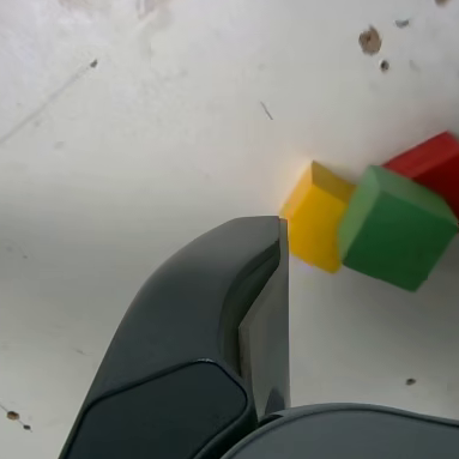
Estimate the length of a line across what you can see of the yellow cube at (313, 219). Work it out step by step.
Physical size ≈ 5.6 cm
Endpoints: (305, 263), (324, 166)
Size in pixels = √((324 − 305)² + (263 − 166)²) = 99 px
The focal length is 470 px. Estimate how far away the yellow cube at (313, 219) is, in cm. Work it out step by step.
Depth = focal length × physical size ÷ size in pixels = 470 × 5.6 ÷ 99 = 26.6 cm
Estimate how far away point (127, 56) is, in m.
0.247
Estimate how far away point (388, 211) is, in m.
0.210
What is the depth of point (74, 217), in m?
0.298
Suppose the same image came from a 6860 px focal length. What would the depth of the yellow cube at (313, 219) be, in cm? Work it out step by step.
Depth = focal length × physical size ÷ size in pixels = 6860 × 5.6 ÷ 99 = 388.0 cm
